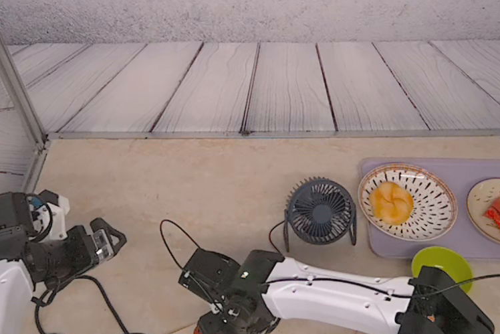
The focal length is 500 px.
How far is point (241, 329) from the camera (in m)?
0.733
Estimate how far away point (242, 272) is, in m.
0.650
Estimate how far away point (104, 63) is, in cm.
111.8
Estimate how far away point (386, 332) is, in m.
0.526
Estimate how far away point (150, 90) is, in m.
1.174
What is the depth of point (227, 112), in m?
1.220
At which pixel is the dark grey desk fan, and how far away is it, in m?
(333, 197), 0.970 m
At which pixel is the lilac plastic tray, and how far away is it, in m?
(464, 175), 1.120 m
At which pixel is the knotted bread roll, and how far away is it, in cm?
(392, 203), 104.9 cm
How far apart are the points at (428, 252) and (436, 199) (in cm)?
16.3
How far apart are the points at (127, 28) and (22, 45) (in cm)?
23.5
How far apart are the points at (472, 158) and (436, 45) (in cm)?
29.2
